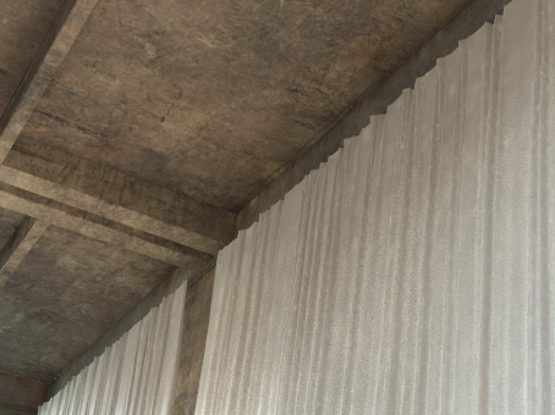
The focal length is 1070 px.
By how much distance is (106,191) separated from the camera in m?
14.8

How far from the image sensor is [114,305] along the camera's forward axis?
1890cm

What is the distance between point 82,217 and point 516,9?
286 inches

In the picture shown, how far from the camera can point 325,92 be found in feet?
42.6

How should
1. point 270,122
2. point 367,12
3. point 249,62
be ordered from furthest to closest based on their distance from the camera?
point 270,122, point 249,62, point 367,12

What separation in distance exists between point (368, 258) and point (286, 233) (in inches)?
92.6

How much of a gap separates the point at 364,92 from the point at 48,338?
33.4 feet

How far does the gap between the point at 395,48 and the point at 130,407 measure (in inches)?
299

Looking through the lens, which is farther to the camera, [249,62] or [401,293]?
[249,62]

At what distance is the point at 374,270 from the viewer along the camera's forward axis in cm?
1094

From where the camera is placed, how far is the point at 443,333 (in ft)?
30.9

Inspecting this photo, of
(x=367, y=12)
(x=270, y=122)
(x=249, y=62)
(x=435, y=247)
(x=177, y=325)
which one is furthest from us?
(x=177, y=325)

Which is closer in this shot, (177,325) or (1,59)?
(1,59)

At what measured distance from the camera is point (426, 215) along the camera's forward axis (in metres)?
10.3

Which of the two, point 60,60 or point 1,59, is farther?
point 1,59

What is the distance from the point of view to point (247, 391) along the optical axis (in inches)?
503

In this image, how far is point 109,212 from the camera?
1493 centimetres

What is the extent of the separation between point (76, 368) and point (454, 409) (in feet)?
44.5

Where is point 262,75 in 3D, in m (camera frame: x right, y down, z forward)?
(-0.19, -1.54, 12.84)

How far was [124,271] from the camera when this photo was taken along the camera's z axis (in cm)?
1768

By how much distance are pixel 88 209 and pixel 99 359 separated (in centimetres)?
508

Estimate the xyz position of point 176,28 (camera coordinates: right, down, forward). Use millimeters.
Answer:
(-1138, -1991, 12288)

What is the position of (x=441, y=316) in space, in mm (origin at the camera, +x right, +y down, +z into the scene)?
(1451, 972, 9521)
